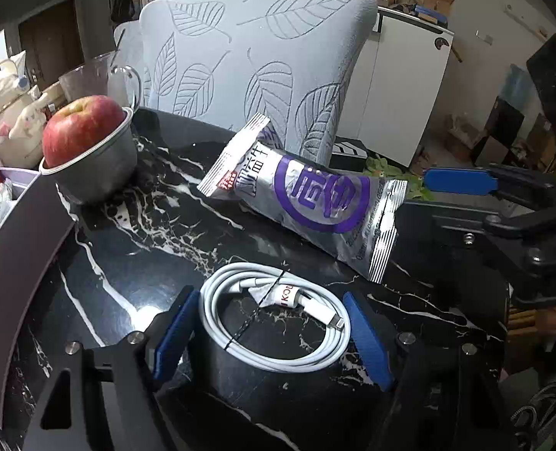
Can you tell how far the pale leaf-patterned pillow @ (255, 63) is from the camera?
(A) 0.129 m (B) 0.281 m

B

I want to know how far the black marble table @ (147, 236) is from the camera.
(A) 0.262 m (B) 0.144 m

B

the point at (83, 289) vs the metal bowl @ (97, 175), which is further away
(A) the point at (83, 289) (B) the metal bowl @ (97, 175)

B

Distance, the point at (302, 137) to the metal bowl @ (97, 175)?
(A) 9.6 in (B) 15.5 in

A

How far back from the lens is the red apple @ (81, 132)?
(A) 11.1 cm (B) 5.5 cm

A

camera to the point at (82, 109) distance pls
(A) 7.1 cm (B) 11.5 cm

B

